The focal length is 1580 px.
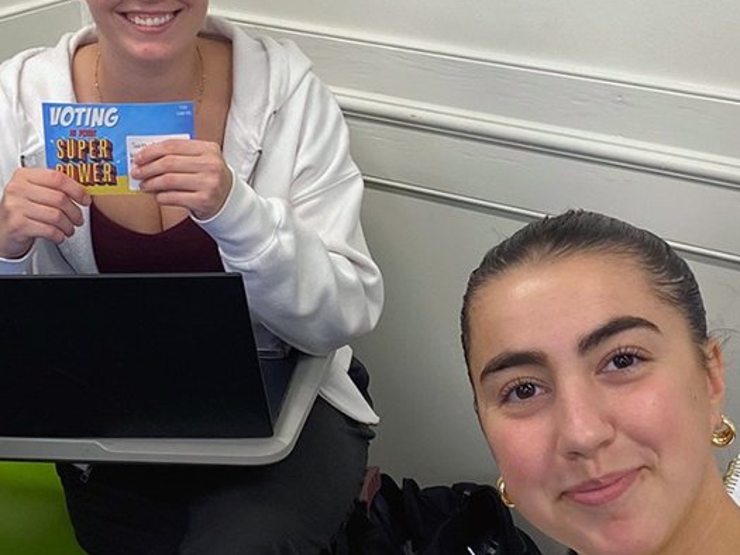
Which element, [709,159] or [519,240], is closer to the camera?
[519,240]

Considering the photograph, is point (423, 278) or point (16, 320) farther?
point (423, 278)

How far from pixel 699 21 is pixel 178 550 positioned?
1240 millimetres

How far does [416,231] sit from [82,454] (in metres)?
1.21

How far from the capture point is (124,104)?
2.37 metres

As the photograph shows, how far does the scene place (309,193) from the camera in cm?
268

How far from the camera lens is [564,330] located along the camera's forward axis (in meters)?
1.41

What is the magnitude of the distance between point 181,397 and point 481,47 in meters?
1.14

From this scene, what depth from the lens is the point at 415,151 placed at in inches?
124

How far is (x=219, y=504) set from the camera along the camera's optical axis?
2.38 m

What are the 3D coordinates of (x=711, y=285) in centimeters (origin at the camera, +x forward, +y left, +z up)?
(283, -61, -1)

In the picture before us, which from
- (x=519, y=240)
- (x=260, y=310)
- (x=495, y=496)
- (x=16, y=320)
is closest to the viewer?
(x=519, y=240)

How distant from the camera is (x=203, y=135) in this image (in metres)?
2.68

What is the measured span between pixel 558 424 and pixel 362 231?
182 centimetres

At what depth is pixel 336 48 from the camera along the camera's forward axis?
319 cm

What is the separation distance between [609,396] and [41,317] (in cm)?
92

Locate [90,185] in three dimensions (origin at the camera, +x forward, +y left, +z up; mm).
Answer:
(2345, 412, 136)

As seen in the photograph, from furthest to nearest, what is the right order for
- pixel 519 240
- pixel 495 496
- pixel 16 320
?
pixel 495 496 → pixel 16 320 → pixel 519 240

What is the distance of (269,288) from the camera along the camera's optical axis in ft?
7.88

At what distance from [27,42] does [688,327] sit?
2.41m

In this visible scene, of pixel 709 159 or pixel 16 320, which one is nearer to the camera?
pixel 16 320

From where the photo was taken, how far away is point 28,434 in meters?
2.19

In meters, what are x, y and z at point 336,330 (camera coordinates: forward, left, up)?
(2.51, 0.05, -0.08)
